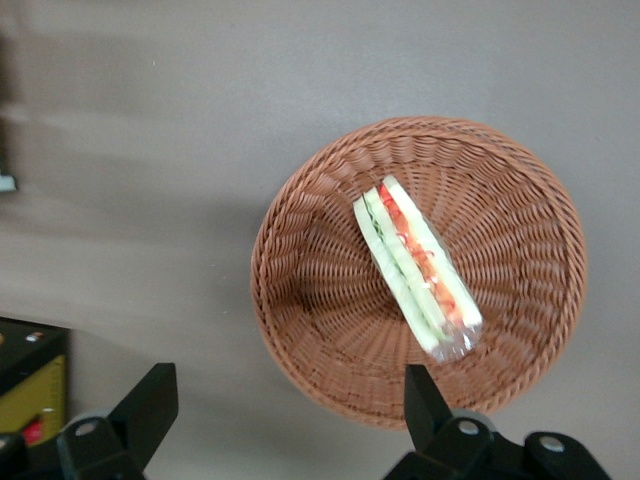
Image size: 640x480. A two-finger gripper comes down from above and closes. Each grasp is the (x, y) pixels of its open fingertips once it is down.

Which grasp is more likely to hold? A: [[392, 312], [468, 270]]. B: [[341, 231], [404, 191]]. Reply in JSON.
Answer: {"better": "A", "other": "off_balance"}

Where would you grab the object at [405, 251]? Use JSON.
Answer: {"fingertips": [[394, 315], [465, 266]]}

